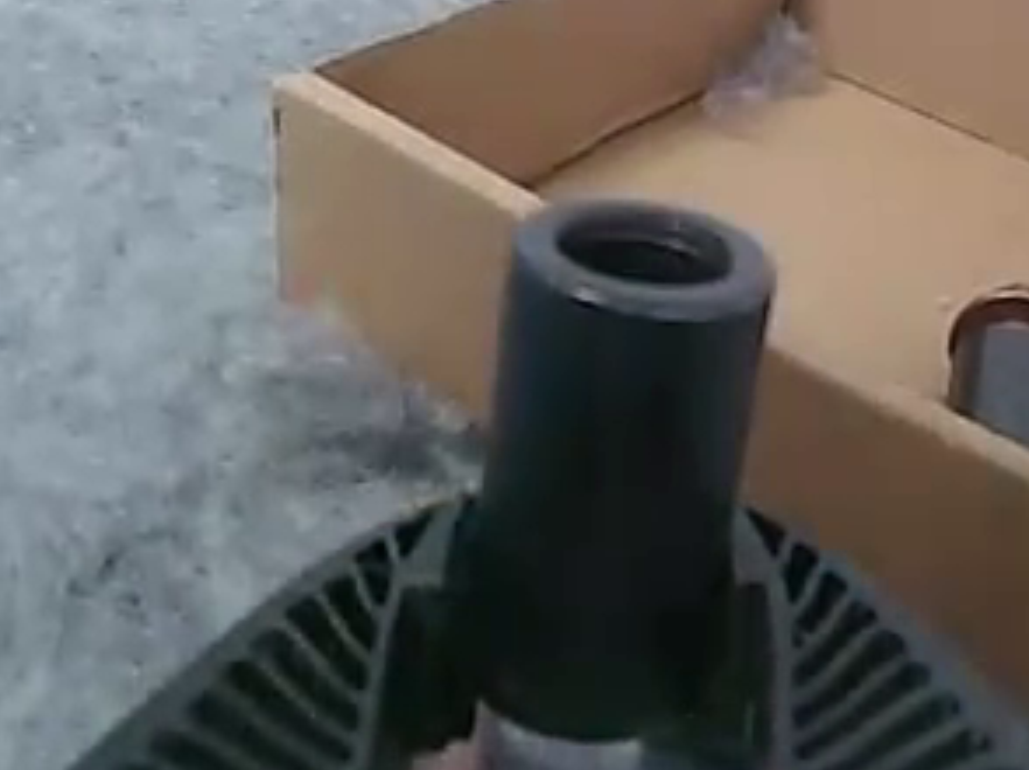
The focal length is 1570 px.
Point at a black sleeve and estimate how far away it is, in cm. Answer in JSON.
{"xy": [621, 442], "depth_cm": 9.9}
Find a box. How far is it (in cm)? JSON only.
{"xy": [1006, 565], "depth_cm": 17.3}
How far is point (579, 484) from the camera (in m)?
0.101
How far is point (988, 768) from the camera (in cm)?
8.9
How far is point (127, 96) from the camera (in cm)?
29.5
